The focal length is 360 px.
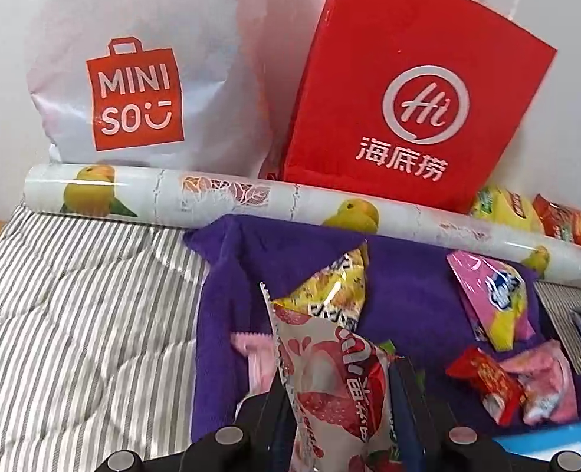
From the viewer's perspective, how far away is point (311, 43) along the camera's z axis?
357 millimetres

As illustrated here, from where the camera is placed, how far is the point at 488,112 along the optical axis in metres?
0.313

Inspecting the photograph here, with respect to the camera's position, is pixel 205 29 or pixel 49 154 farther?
pixel 49 154

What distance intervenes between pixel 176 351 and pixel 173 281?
0.221 feet

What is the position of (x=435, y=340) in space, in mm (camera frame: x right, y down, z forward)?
(129, 93, 296)

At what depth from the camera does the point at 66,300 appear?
10.06 inches

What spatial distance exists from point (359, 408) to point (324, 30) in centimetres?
29.0

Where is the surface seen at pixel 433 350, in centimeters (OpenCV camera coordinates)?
(12.4, 9.9, 28.8)

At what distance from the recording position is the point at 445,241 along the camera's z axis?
13.68 inches

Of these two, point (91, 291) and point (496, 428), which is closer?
point (496, 428)

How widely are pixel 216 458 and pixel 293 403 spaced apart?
0.030m

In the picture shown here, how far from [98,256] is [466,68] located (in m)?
0.377

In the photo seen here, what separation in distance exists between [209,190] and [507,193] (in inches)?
15.92

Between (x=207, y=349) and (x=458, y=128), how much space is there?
0.304 m

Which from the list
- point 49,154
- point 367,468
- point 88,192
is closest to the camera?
point 367,468

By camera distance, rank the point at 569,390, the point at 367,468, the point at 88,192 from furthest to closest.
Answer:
the point at 88,192
the point at 569,390
the point at 367,468

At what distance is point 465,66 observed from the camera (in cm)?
28.4

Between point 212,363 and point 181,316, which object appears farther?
point 181,316

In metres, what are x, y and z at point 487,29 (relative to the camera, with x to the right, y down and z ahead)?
(0.169, -0.197, 0.258)

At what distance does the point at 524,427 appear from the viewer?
22.0 cm

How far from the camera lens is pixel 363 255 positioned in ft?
0.899

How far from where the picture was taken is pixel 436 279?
34.9 cm

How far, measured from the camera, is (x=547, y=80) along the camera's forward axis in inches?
15.15
